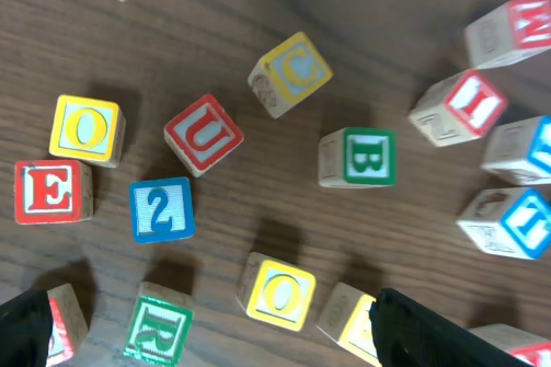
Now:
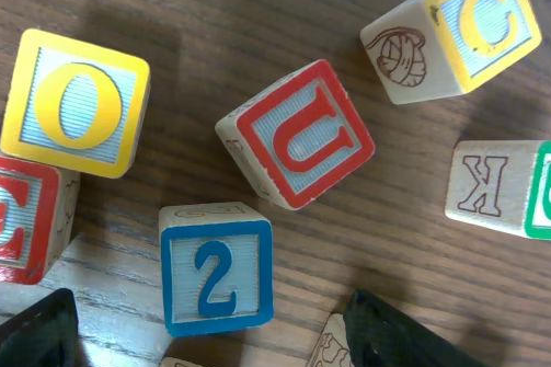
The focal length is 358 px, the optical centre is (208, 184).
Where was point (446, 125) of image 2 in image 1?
[309, 129]
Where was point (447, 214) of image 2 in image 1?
[320, 184]
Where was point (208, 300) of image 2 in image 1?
[156, 222]
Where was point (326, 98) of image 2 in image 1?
[212, 112]
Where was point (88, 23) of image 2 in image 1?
[91, 89]
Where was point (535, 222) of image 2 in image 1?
[349, 174]
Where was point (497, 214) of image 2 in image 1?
[334, 174]
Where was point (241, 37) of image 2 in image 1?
[177, 89]
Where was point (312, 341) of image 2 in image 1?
[239, 271]
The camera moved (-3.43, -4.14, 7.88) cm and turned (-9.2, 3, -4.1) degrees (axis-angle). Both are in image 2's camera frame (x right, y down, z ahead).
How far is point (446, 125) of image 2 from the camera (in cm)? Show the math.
Same point in image 1: (309, 129)
Lens distortion: small
Without the rotation = (309, 129) rotated by (9.2, -3, 4.1) degrees = (298, 76)
Disparity in x = 298 - 446 = -148 px
Pixels from centre = 298 - 208 = 90 px
Depth = (focal length · move right - pixels from centre · move ahead) / disparity = (358 · (-3.43) - 90 · 7.88) / (-148) = (-1227.94 - 709.2) / (-148) = -1937.14 / (-148) = 13.1 cm
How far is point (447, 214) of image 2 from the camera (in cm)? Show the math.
Same point in image 1: (320, 184)
Lens distortion: small
Without the rotation = (320, 184) rotated by (9.2, -3, 4.1) degrees = (303, 134)
Disparity in x = 303 - 447 = -144 px
Pixels from centre = 303 - 208 = 95 px
Depth = (focal length · move right - pixels from centre · move ahead) / disparity = (358 · (-3.43) - 95 · 7.88) / (-144) = (-1227.94 - 748.6) / (-144) = -1976.54 / (-144) = 13.7 cm
